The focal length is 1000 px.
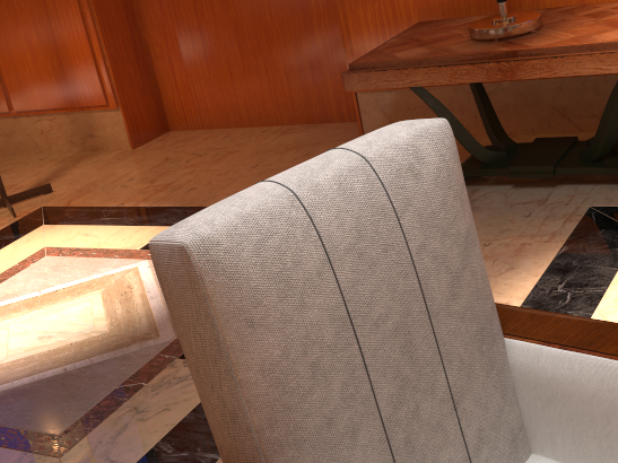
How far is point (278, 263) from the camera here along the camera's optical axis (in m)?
1.38

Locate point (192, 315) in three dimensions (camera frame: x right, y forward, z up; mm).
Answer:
(-159, 1360, -115)

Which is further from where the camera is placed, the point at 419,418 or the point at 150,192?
the point at 150,192

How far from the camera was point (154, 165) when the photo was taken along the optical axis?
5416 millimetres

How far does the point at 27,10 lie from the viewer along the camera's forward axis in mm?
5737

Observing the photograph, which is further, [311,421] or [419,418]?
[419,418]

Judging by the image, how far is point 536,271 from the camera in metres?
3.25

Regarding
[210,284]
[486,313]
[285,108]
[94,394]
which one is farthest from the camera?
[285,108]

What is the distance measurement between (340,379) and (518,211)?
2448 mm

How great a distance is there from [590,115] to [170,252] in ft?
11.3

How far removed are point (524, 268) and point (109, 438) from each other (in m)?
1.44

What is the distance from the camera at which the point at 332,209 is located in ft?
4.74

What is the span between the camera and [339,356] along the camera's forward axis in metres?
1.43

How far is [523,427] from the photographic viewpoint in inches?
67.8

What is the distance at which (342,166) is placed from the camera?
1.49 meters

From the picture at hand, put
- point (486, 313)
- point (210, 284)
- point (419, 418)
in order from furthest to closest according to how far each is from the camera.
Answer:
point (486, 313) > point (419, 418) > point (210, 284)

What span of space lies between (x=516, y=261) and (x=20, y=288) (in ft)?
6.57

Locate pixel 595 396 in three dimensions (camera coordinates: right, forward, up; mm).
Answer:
(452, 1575, -261)

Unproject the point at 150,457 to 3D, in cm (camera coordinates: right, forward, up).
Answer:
(-42, 266, -61)

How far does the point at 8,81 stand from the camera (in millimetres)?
6048

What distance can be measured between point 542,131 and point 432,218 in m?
3.16

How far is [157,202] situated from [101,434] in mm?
2080

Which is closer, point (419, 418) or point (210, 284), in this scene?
point (210, 284)
